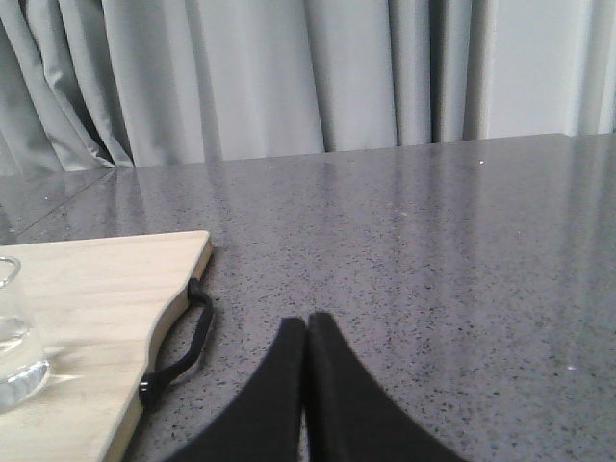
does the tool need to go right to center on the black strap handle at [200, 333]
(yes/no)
No.
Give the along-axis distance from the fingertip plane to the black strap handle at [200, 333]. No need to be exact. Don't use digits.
One hundred forty millimetres.
